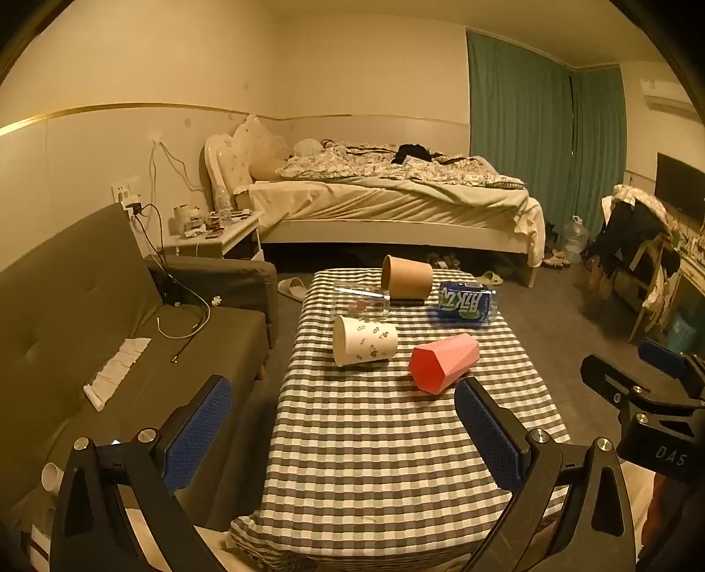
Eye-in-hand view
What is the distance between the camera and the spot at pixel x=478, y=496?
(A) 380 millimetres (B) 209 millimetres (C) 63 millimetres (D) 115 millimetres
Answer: (B)
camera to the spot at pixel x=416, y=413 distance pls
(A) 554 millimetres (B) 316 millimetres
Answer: (B)
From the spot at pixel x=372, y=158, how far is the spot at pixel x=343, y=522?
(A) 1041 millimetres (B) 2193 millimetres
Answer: (B)
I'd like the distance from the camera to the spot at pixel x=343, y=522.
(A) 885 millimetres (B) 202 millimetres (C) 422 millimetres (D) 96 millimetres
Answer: (B)
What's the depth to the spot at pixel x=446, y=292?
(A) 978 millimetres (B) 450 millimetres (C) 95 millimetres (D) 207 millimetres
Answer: (B)
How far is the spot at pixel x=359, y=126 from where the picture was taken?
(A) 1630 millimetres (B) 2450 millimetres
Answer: (B)
